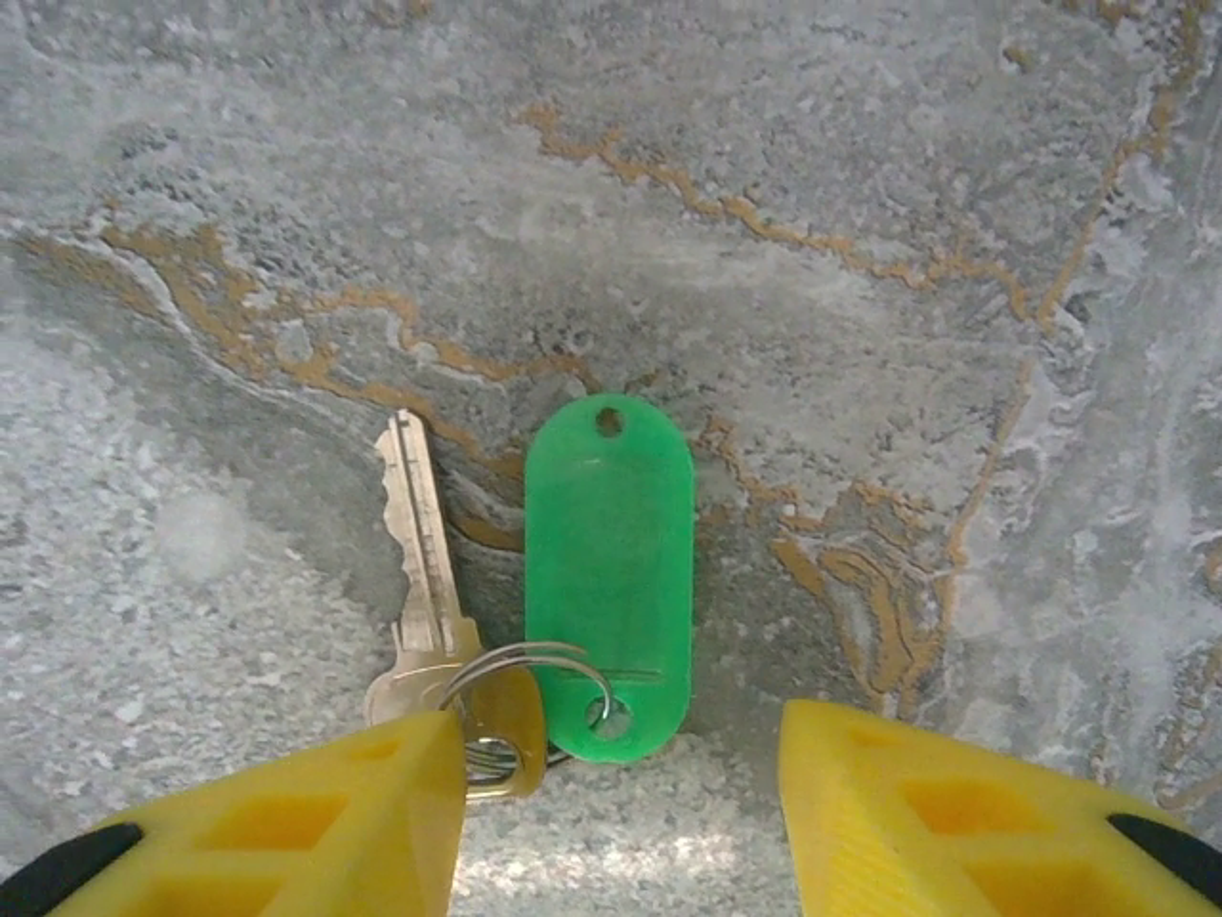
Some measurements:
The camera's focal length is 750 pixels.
Is it untrue that the silver metal key at [417, 554] is not right of the bright-green oval plastic tag at [608, 575]? no
If an object at the centre and the silver metal key at [417, 554] were listed from right to left, would the silver metal key at [417, 554] be listed after or before the centre object? after
